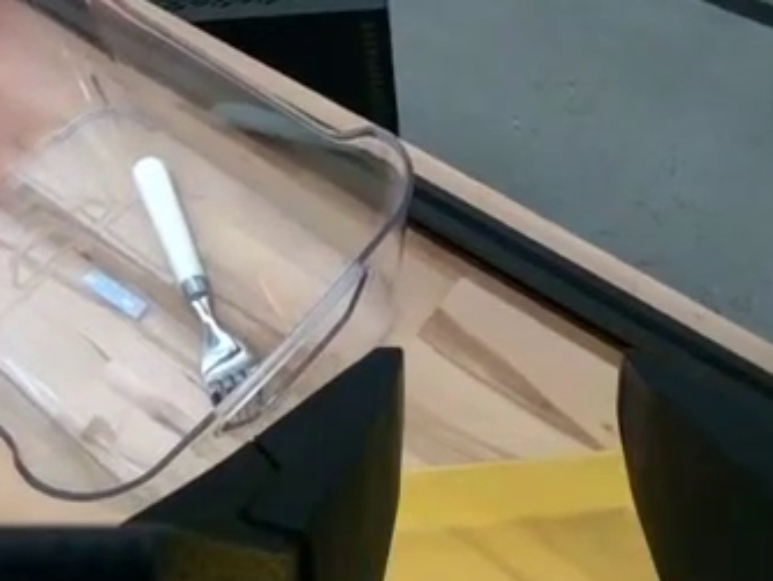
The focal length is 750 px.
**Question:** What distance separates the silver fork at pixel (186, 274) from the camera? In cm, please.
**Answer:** about 36.5 cm

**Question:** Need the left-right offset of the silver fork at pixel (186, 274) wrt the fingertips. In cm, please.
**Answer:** 13.6 cm left

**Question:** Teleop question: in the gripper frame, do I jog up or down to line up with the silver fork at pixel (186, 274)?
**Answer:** down

